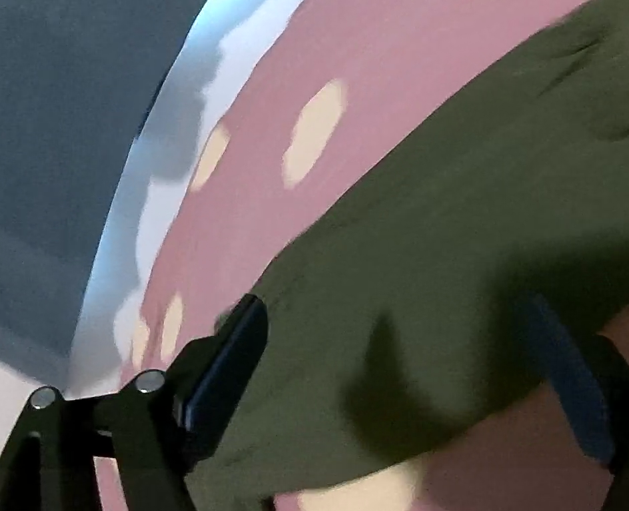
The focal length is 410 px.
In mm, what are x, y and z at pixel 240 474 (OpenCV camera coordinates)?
(-59, 153, 259)

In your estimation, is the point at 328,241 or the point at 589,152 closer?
the point at 589,152

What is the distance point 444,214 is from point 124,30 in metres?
0.77

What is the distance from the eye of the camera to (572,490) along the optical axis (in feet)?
0.29

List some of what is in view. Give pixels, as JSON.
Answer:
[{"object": "grey-blue block", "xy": [34, 27]}]

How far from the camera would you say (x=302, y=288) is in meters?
0.26

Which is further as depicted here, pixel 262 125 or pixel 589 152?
pixel 262 125

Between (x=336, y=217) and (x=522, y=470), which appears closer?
(x=522, y=470)

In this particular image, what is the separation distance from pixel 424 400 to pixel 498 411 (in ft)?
0.11

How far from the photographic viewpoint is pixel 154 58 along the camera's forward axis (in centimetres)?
69.9

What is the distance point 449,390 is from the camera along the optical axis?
0.14 metres

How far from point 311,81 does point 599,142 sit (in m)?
0.35

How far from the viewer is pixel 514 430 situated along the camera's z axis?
4.50 inches

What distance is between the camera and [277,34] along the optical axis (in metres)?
0.82

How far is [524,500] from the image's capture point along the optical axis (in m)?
0.10

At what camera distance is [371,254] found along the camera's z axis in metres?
0.21

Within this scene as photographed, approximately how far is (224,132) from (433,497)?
1.978 ft

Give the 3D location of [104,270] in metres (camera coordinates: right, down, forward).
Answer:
(-0.517, 0.054, 0.924)
